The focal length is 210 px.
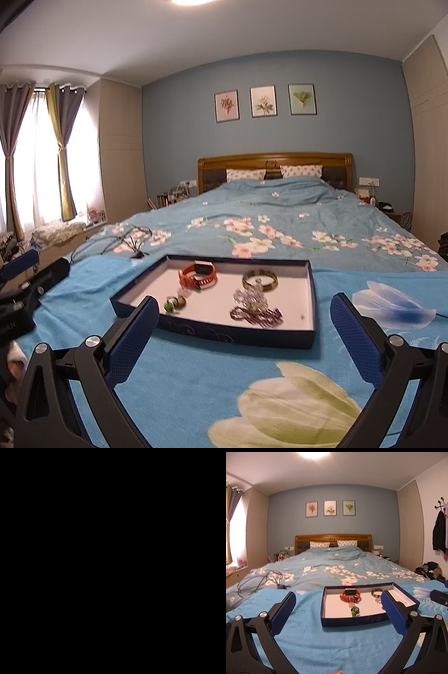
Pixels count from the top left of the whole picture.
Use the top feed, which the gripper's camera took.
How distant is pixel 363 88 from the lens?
1.646 meters

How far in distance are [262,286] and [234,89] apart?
8.438ft

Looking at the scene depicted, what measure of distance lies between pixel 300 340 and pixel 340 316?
0.137 metres

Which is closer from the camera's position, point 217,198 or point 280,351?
point 280,351

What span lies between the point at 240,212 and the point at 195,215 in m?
0.266

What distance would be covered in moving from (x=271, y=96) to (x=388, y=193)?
1.748 meters

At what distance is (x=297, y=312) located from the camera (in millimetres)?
267

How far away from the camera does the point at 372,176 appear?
190.0cm

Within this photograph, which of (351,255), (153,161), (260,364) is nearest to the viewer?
(260,364)

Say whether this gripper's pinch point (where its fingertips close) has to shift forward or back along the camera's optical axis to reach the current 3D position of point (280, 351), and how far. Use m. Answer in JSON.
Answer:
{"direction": "forward", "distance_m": 0.077}

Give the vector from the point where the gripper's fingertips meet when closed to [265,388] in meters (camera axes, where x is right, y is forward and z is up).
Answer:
(0.025, 0.031, -0.114)

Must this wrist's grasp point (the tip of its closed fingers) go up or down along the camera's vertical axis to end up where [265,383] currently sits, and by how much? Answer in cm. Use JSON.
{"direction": "down", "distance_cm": 11.2}

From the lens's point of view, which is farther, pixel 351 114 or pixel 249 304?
pixel 351 114

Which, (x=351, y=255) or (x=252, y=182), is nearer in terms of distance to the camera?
(x=351, y=255)

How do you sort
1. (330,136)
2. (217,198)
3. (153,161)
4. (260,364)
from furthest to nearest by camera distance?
1. (153,161)
2. (330,136)
3. (217,198)
4. (260,364)

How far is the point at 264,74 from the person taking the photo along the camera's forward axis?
202.9 centimetres

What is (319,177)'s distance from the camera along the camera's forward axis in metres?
1.929

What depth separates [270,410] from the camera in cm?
13.1

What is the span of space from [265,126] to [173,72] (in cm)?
158.5

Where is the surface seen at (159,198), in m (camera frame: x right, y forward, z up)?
(-0.813, 2.567, 0.318)

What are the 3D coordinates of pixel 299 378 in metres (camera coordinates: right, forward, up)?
(0.072, 0.160, -0.154)

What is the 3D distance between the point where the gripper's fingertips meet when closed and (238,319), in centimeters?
16.6

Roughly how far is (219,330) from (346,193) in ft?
6.248

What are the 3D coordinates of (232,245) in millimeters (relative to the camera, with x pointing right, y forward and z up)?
(26, 662, -70)

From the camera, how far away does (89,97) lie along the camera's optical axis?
6.629 ft

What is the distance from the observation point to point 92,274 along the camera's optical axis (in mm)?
435

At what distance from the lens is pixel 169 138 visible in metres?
2.685
